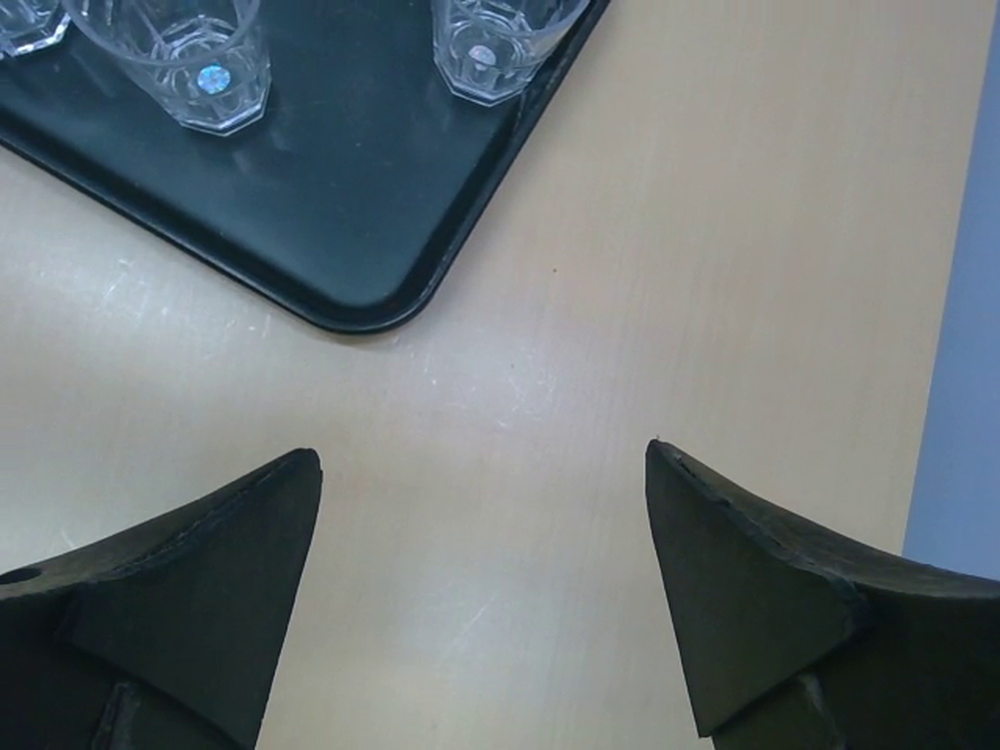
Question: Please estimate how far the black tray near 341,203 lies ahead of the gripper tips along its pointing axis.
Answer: 161mm

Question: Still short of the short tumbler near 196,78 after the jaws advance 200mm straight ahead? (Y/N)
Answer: N

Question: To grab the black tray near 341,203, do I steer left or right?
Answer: Left

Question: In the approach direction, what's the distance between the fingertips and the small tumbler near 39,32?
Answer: 198mm

